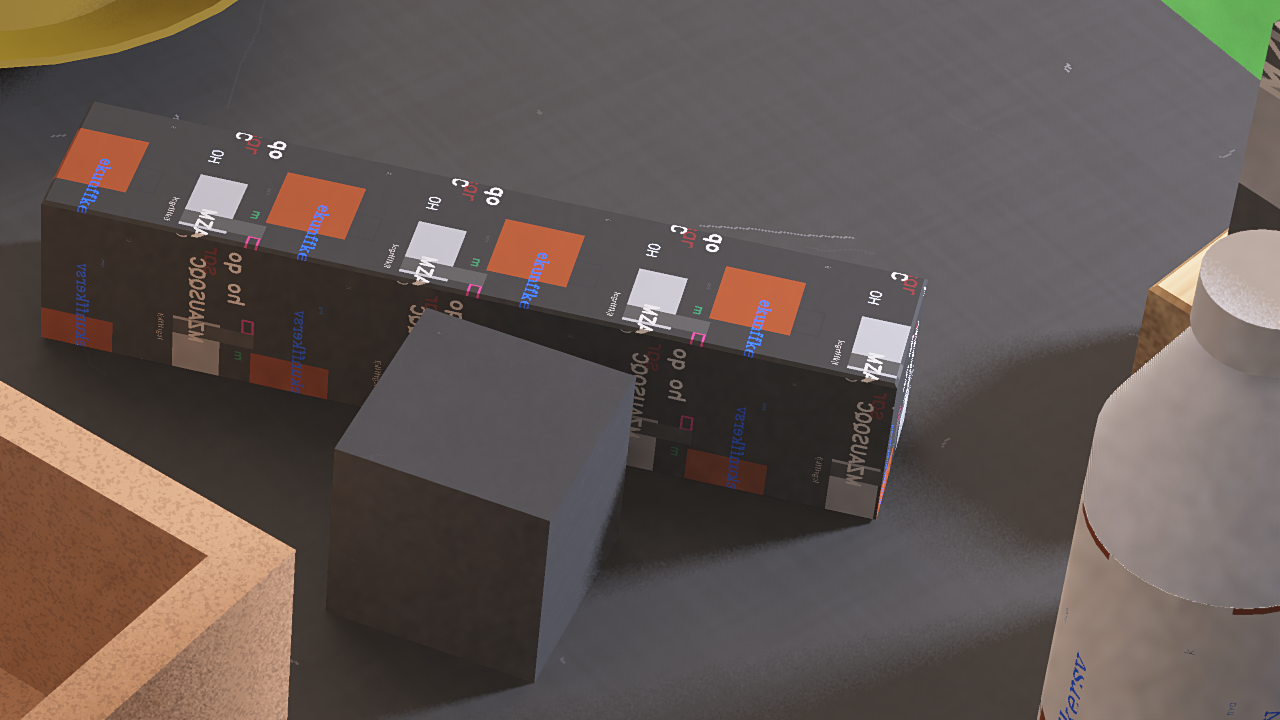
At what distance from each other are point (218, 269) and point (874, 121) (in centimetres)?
19.9

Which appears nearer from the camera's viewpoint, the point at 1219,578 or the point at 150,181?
the point at 1219,578

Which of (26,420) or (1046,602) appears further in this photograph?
(1046,602)

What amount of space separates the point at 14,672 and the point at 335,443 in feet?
0.353

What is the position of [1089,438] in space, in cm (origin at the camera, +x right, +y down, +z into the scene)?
(10.8, 1.9, 118.6)

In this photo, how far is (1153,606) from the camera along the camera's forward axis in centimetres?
101.8

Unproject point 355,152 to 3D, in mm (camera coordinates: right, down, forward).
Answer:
(-71, -52, 1241)

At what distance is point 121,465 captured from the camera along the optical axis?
1.045 metres

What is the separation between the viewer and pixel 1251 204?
1.048m

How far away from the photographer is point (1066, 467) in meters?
1.178

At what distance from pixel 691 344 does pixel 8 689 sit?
17.5cm

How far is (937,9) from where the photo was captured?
1.302 m

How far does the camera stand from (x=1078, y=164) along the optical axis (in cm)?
126.0

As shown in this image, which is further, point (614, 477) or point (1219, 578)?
point (614, 477)

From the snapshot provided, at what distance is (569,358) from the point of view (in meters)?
1.115

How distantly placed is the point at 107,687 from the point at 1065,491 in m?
0.273

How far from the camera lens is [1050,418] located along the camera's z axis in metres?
1.190
